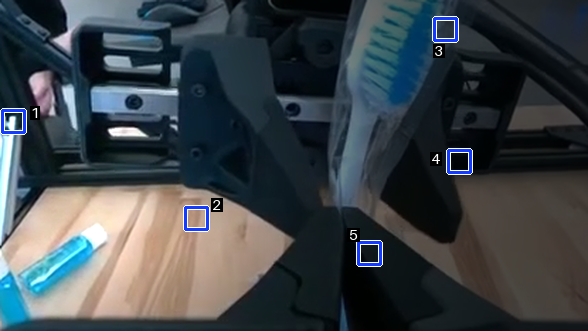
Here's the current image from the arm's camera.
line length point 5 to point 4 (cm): 16.3
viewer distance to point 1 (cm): 55.0
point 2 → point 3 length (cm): 47.3
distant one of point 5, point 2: point 2
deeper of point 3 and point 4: point 4
